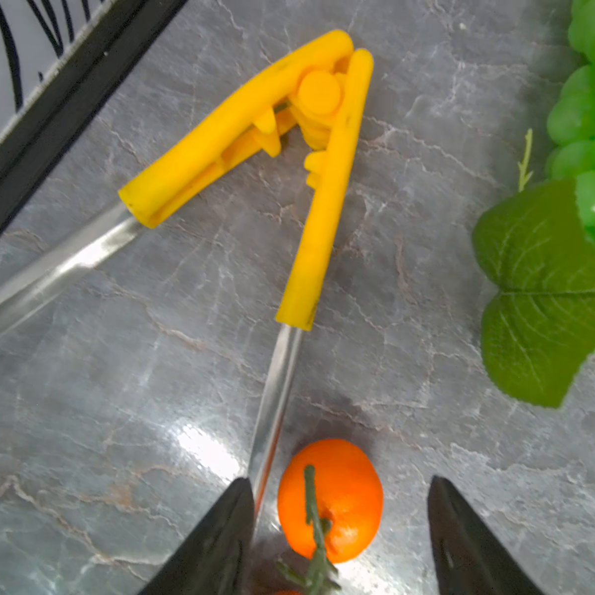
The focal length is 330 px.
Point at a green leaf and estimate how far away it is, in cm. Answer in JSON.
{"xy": [575, 292], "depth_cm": 10.2}
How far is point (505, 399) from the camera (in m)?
0.160
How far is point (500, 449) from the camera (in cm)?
16.1
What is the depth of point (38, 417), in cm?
14.3
